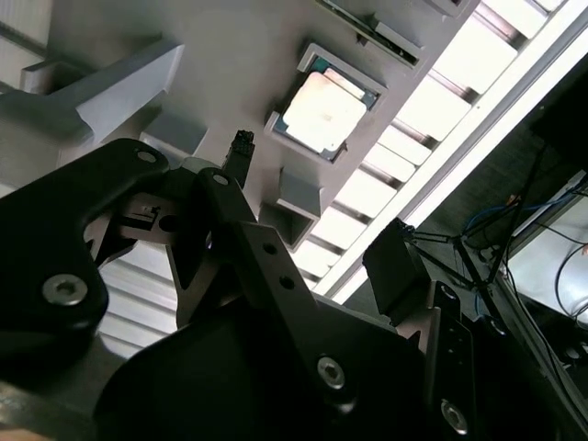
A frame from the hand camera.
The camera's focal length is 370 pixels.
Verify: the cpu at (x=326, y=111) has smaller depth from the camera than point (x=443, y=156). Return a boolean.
True
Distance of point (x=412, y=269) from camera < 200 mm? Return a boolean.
True
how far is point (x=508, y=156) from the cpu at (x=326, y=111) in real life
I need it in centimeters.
About 116.1 cm
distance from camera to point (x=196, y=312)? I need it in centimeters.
About 9.8 cm
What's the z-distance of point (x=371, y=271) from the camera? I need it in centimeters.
About 14.4 cm
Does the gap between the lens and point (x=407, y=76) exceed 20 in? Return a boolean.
False
